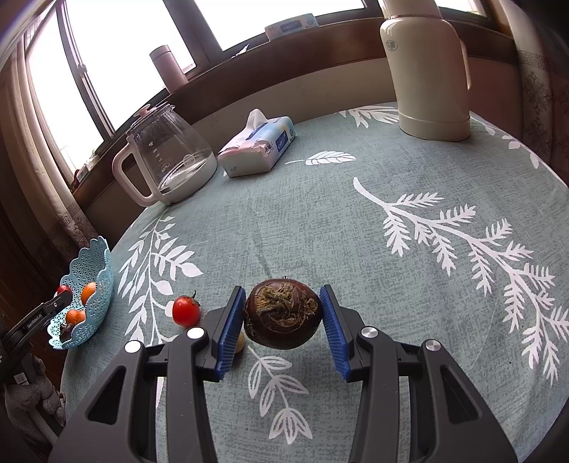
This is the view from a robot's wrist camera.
If a card slides sideways across the lens and the dark passion fruit located at (283, 311) is still visible after the red cherry tomato located at (186, 307) is hidden, which side did the card come from, right or left?
left
Coming at the red cherry tomato located at (186, 307) from the same side as the dark passion fruit located at (283, 311): is that the left or right in the camera image?
right
If a printer prints this photo starting from its top edge, which of the red cherry tomato located at (186, 307) or the tissue pack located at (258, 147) gets printed first?
the tissue pack
